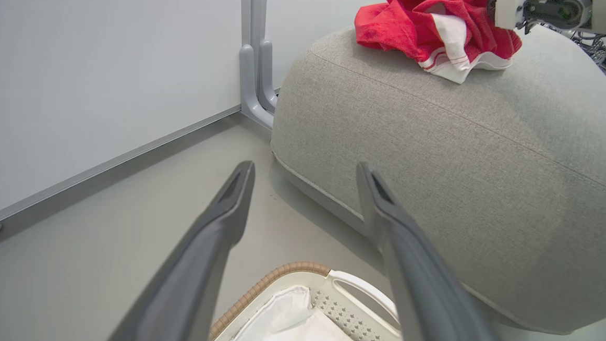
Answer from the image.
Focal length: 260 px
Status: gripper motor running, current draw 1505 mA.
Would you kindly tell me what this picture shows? A gripper's two fingers reach over a laundry-style basket on the floor, beside a large cushioned seat with a piece of cloth on top and upright panels behind.
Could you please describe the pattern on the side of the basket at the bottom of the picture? The side of the basket has a pattern of small holes.
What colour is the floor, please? The floor is grey.
depth of point x=447, y=217
Tell me briefly. Point x=447, y=217 appears at a camera distance of 346 mm.
Is point x=488, y=243 nearer to the camera than point x=251, y=98, or the other way round? Use a full sentence. Comparing point x=251, y=98 and point x=488, y=243, the smaller distance from the camera belongs to point x=488, y=243.
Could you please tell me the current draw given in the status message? The current draw is 1505 mA.
Which one is closer to the lens, the grey fabric seat at x=459, y=148 or point x=284, y=24, in this image? Use a full sentence. Depth-wise, of the grey fabric seat at x=459, y=148 and point x=284, y=24, the nearer is the grey fabric seat at x=459, y=148.
